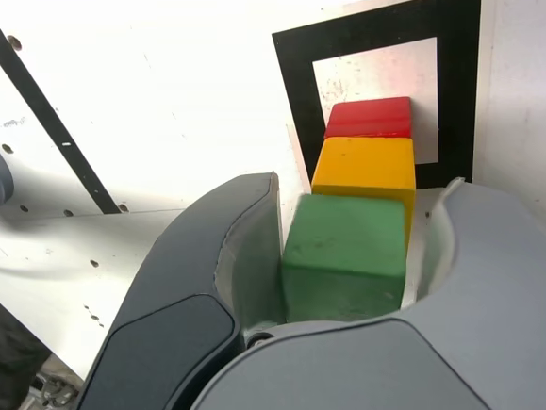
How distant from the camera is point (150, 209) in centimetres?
30.2

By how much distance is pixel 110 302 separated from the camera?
41.8 centimetres

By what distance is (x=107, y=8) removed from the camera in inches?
8.11

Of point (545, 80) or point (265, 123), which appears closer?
point (545, 80)

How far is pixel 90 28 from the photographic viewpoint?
0.710 feet

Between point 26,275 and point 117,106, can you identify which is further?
point 26,275

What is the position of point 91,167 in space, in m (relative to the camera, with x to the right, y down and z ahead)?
(-0.143, -0.030, 0.288)

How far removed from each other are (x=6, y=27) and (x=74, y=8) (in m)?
0.06

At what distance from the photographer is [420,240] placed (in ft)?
0.82

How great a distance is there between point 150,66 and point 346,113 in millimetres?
121

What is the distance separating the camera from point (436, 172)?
0.22 m

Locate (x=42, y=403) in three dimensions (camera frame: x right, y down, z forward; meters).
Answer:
(-1.888, 1.633, 2.972)

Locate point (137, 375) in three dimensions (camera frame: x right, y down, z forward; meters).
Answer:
(-0.023, 0.029, 0.062)

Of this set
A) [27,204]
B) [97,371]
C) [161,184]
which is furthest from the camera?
[27,204]

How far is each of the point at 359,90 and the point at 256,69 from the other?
58mm

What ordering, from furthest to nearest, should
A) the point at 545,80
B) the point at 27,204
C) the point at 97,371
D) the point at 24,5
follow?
the point at 27,204 > the point at 24,5 > the point at 545,80 > the point at 97,371

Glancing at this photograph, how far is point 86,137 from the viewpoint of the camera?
27.0cm

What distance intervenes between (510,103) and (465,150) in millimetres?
32

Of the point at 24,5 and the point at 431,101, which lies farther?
the point at 24,5

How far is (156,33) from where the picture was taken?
0.683ft

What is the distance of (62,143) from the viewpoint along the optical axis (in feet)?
0.92

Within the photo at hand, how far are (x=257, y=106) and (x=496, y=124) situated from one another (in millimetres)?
131

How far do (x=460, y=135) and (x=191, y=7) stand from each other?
16.0 cm
